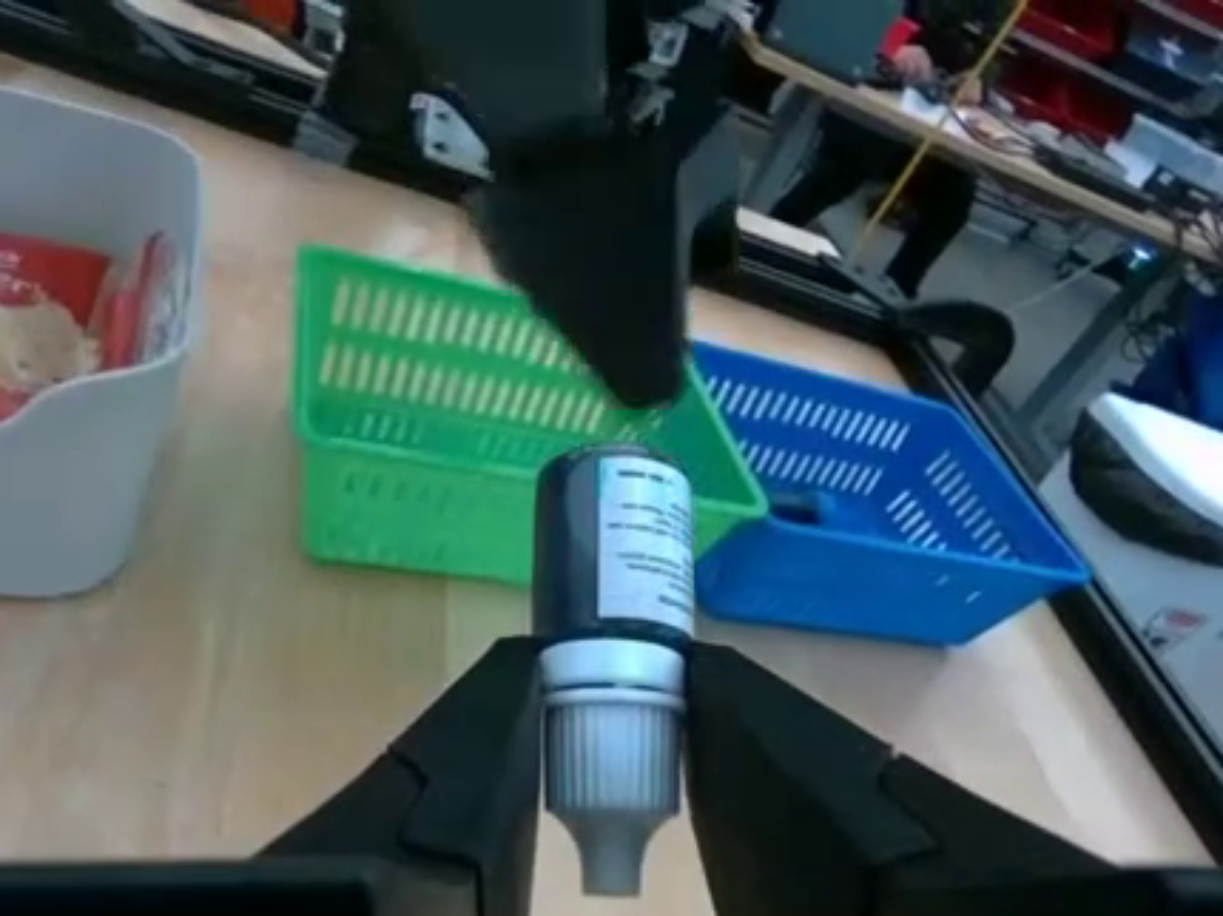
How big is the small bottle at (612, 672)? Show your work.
Real span ≈ 4.9 cm
Edges: (612, 445), (612, 894)
Apparent span = 894 − 445 = 449 px
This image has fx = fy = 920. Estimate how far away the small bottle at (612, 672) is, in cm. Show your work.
Distance from the camera = focal length × real span / apparent span = 920 × 4.9 / 449 = 10.0 cm
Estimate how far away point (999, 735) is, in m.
0.349
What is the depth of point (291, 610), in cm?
27.2
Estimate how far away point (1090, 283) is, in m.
3.869
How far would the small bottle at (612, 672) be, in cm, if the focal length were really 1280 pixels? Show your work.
Distance from the camera = focal length × real span / apparent span = 1280 × 4.9 / 449 = 14.0 cm
